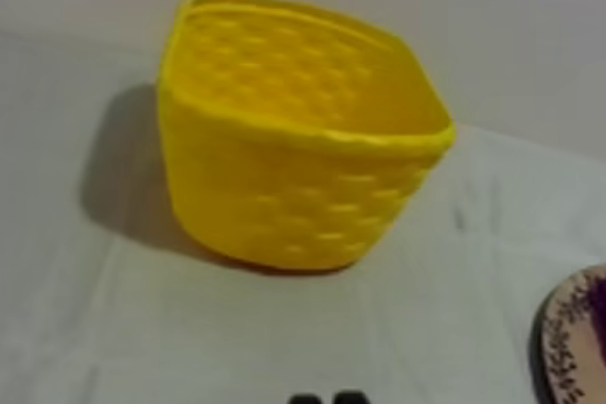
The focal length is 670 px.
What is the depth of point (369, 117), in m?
0.544
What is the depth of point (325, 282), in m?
0.444
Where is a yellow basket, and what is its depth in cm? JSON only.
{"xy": [308, 129], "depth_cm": 35.8}
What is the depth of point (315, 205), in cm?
39.7
